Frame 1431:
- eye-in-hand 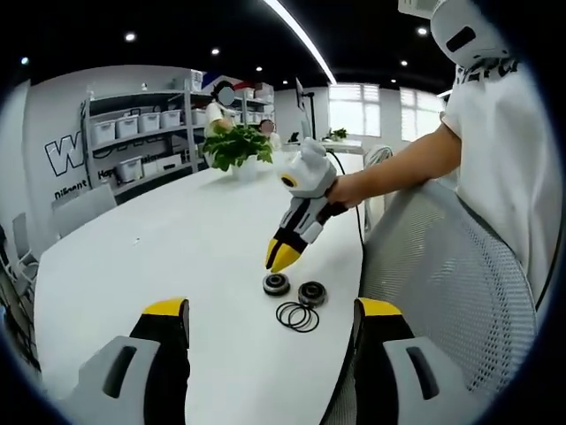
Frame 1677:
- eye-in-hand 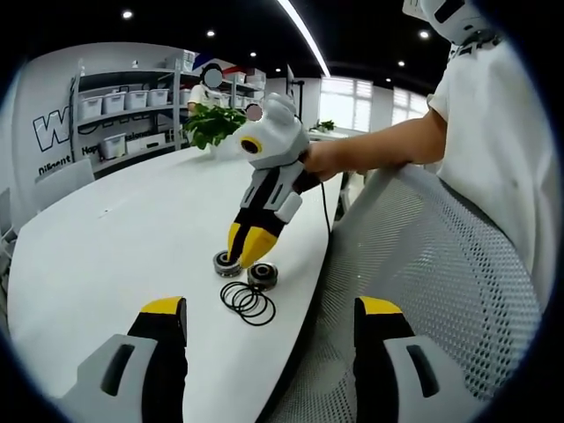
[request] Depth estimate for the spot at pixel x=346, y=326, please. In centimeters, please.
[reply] 16.6 centimetres
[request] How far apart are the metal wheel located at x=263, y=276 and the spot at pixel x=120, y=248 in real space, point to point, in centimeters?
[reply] 29.7 centimetres
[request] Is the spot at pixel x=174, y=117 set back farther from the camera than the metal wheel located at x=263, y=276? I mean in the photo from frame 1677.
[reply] yes
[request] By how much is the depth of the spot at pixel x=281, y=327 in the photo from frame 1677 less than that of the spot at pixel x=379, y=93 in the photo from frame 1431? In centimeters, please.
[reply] 405.7 centimetres
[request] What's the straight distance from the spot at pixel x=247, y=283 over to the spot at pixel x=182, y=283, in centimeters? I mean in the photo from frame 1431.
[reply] 13.0 centimetres
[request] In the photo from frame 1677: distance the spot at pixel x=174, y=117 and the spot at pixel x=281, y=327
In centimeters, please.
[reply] 268.8 centimetres
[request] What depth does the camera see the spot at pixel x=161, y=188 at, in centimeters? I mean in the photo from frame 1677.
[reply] 53.9 centimetres
